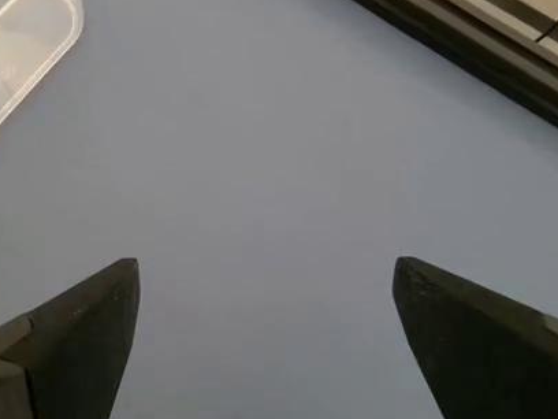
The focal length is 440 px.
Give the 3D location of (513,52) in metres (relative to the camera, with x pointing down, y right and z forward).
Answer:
(-0.076, 0.112, 0.227)

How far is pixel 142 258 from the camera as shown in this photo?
0.590 feet

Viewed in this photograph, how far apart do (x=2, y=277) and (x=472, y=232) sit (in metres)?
0.202

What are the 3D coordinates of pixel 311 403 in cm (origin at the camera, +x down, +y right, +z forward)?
(7.5, 1.2, 17.6)

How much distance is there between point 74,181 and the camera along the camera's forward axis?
18.4 cm

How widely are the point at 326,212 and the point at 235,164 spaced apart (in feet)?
0.149

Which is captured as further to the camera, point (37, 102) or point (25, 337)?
point (37, 102)

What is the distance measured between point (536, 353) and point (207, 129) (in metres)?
0.161

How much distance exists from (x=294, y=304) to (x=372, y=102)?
0.105 metres

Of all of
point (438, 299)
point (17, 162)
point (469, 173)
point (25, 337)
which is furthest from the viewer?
point (469, 173)

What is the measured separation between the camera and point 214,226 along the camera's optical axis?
7.44 inches

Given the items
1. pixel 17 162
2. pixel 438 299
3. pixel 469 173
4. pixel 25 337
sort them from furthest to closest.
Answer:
pixel 469 173
pixel 17 162
pixel 438 299
pixel 25 337

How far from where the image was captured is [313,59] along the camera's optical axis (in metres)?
0.223

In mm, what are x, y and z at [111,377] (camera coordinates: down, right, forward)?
(33, -33, 84)

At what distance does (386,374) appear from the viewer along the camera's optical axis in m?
0.184

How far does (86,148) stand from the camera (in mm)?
189

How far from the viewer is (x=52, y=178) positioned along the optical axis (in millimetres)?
182

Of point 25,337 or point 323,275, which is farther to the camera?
point 323,275

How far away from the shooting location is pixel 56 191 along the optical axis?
18.1 cm

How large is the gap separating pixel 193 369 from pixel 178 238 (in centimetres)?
5.2

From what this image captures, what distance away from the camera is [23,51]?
19.6 cm

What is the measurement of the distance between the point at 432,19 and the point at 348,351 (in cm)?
16.4

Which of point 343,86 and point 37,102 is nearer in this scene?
point 37,102
